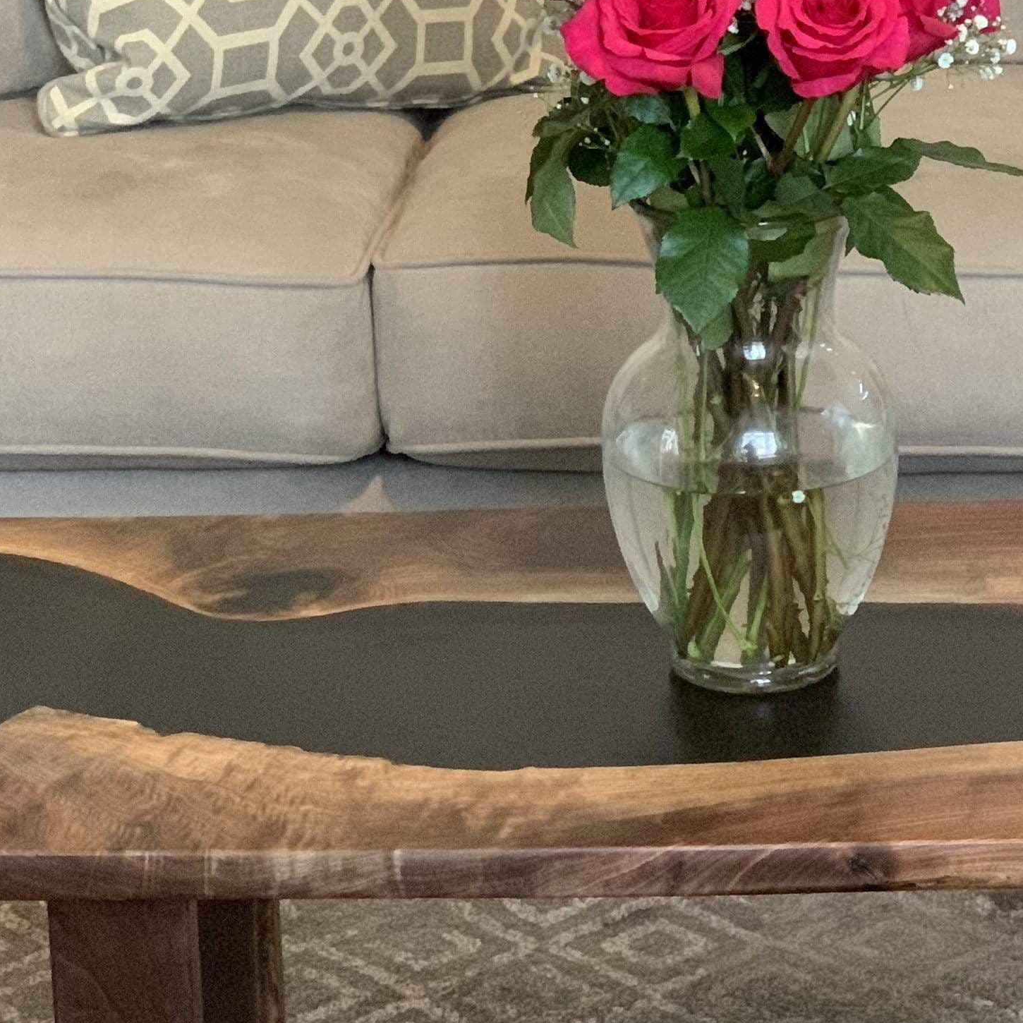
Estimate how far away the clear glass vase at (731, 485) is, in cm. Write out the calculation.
Opposite edges: (826, 225), (826, 676)
True size ≈ 22.4 cm
Size in pixels = 676 - 225 = 451 px
Focal length ≈ 2970 px
Depth = focal length * true size / size in pixels = 2970 * 22.4 / 451 = 147.5 cm
